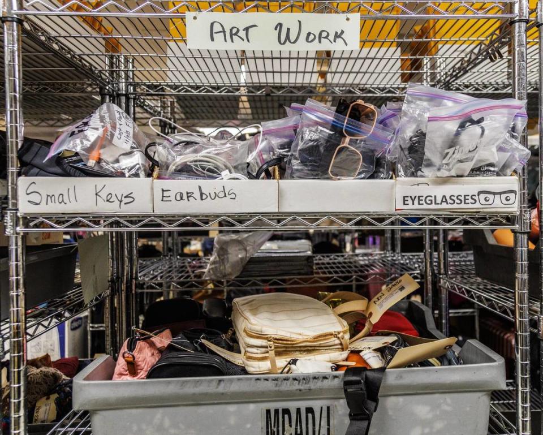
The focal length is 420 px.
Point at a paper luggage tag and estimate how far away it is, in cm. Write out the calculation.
Position in the image: (419, 349)
Edge pixels: (388, 363), (456, 341)
Size in the image = √((456 - 388)² + (363 - 341)²) = 71 px
True size ≈ 12.4 cm
Distance = focal length · true size / size in the image = 420 · 12.4 / 71 = 73.4 cm
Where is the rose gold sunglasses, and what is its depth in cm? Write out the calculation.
Position in the image: (348, 150)
Edge pixels: (338, 179), (366, 103)
Size in the image = √((366 - 338)² + (179 - 103)²) = 81 px
True size ≈ 14.4 cm
Distance = focal length · true size / size in the image = 420 · 14.4 / 81 = 74.7 cm
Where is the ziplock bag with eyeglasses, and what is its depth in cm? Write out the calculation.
Position in the image: (337, 143)
Edge pixels: (289, 158), (391, 132)
Size in the image = √((391 - 289)² + (158 - 132)²) = 105 px
True size ≈ 18.7 cm
Distance = focal length · true size / size in the image = 420 · 18.7 / 105 = 74.8 cm
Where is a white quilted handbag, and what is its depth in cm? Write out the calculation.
Position in the image: (292, 329)
Edge pixels: (206, 343), (369, 322)
Size in the image = √((369 - 206)² + (343 - 322)²) = 164 px
True size ≈ 30.6 cm
Distance = focal length · true size / size in the image = 420 · 30.6 / 164 = 78.4 cm
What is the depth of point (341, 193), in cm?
72.9
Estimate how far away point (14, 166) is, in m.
0.71
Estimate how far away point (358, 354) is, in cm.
77.4
